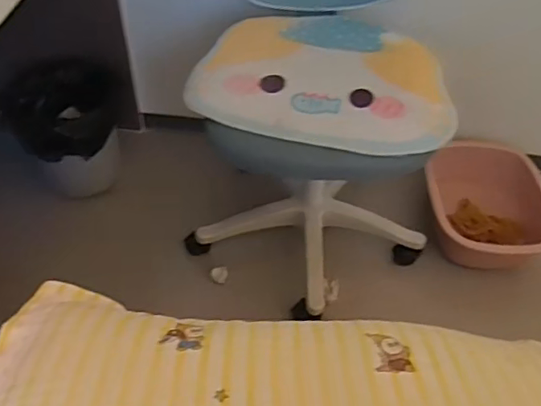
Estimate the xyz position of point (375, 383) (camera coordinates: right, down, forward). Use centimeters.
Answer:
(8.5, 14.5, 45.2)

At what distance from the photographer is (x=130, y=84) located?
4.827ft

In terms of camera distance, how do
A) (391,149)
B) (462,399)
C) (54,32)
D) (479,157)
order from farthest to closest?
(479,157), (54,32), (391,149), (462,399)

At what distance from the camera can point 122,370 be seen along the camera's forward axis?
18.00 inches

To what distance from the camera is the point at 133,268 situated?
151.9 centimetres

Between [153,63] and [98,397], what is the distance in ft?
3.83

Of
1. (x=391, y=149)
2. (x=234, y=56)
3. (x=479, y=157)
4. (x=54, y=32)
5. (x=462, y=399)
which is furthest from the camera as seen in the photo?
(x=479, y=157)

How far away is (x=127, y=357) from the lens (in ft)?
1.54

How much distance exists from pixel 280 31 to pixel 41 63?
576 millimetres

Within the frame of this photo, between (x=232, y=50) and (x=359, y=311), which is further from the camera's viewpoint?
(x=359, y=311)

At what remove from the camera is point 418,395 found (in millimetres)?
442

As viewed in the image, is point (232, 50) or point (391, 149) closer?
point (391, 149)

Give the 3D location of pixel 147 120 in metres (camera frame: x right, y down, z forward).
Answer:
(-0.338, -0.229, 1.562)

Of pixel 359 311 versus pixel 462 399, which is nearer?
pixel 462 399

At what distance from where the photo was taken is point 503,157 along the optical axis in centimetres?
140.1

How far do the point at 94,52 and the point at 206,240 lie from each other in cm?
53.8

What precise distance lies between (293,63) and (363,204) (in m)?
0.49

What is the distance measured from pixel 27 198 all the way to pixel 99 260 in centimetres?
24.2

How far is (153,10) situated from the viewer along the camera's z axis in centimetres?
139.6

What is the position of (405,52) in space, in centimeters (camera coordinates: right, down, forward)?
(24.5, -27.3, 101.2)

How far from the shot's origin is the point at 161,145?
1.56 meters

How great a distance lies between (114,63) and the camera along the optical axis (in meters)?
1.43

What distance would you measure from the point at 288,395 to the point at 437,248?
93.2 centimetres
